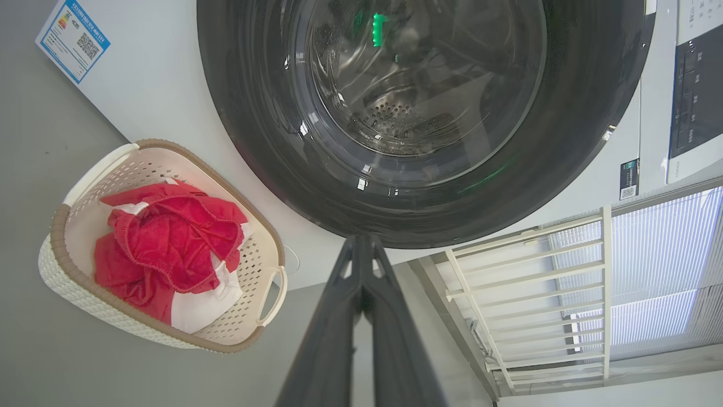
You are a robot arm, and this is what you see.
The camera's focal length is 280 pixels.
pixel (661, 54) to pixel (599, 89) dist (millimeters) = 93
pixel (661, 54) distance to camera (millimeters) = 281
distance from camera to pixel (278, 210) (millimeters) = 483
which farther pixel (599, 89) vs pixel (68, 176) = pixel (68, 176)
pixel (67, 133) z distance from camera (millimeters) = 391
